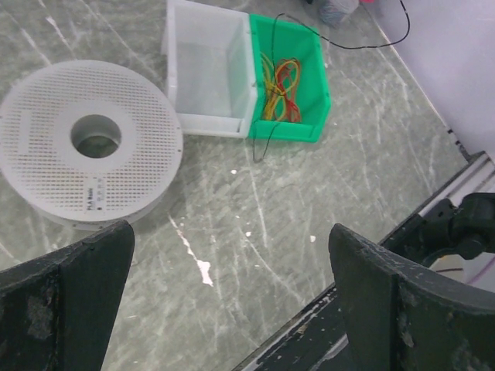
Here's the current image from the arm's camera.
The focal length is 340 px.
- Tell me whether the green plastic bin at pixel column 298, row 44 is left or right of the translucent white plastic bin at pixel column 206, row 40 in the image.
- Right.
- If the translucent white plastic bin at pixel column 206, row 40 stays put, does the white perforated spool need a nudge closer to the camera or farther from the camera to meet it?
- Farther.
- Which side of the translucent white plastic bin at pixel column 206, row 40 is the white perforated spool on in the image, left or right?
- Left.
